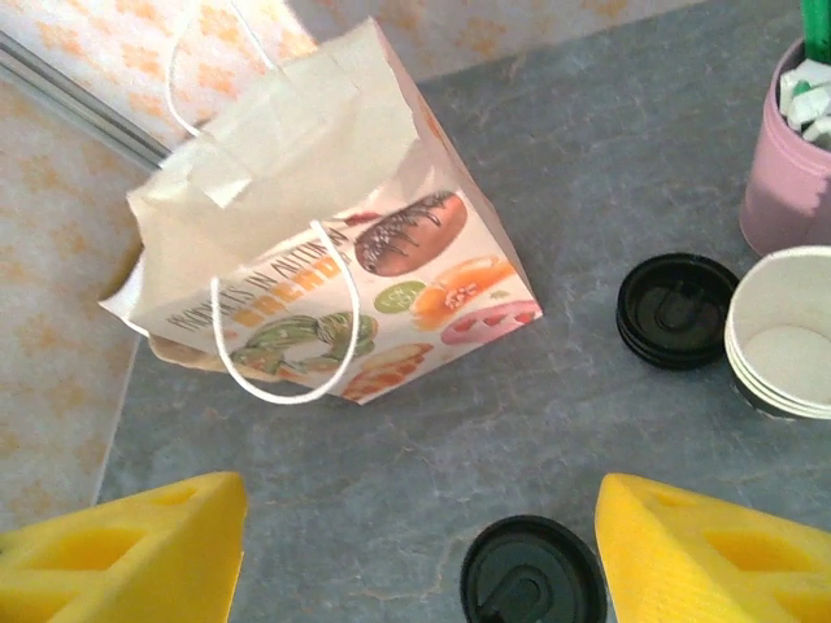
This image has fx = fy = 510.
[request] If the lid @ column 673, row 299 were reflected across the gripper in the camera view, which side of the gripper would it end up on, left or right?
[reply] Left.
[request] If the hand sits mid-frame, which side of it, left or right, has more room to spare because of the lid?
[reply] Left.
